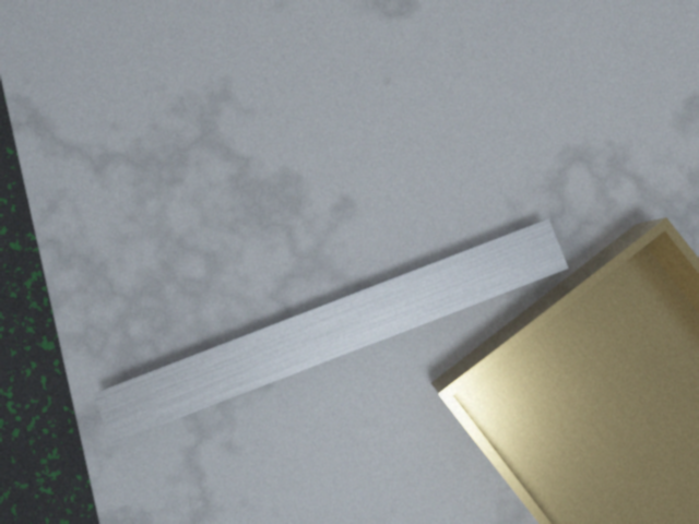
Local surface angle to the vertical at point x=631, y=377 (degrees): 90
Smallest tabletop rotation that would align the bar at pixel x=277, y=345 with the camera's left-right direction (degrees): 21
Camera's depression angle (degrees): 88
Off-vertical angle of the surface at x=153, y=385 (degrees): 90
